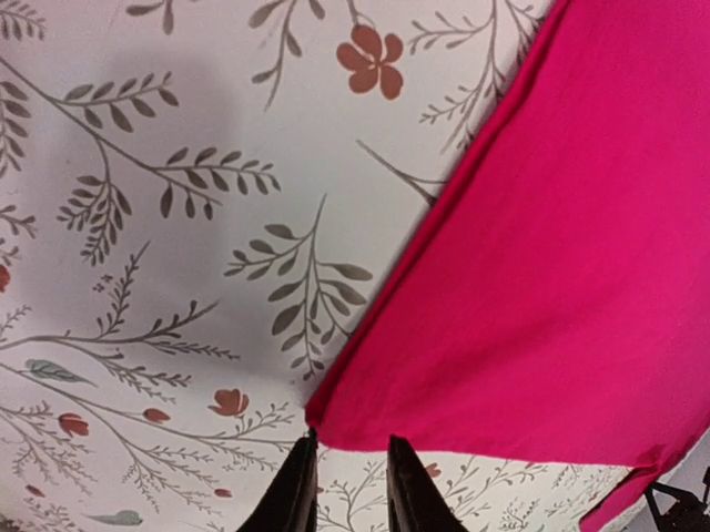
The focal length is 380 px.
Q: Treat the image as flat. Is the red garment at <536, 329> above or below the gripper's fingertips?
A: Above
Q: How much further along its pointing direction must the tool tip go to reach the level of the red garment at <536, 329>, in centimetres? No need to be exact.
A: 5 centimetres
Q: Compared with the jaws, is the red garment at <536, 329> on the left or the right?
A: Right
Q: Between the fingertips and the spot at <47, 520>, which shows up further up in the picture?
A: The fingertips
